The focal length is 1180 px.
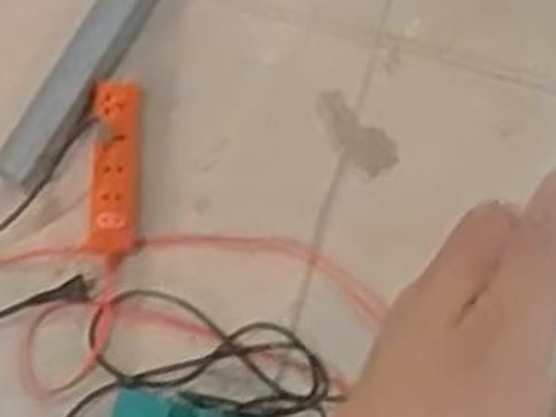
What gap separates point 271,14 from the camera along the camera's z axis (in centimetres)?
149.0

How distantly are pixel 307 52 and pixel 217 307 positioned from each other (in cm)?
34.3

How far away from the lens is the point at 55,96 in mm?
1444

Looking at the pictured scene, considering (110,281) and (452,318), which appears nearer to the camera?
(452,318)

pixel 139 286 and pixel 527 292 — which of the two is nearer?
pixel 527 292

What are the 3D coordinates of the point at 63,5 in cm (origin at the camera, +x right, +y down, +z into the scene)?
(-27.0, -25.6, 147.3)

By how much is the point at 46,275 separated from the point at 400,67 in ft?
1.642

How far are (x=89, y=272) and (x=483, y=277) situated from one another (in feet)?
3.410

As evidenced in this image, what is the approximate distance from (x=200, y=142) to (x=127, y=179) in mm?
101

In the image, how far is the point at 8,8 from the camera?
58.08 inches

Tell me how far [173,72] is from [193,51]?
0.038 meters

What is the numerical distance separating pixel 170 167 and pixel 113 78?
0.446 feet

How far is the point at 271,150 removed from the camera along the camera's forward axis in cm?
144.1

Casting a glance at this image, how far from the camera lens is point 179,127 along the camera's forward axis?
1.442 meters

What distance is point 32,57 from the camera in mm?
1455

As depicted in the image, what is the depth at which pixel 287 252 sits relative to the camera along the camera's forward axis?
1.370 metres

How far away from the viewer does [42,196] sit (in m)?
1.408

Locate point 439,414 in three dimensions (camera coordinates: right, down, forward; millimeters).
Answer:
(47, 61, 354)

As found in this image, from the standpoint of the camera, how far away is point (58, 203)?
1.415 m

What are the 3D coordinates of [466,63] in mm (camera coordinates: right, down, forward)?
(230, -178, 1475)

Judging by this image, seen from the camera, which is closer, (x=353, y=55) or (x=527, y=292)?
(x=527, y=292)
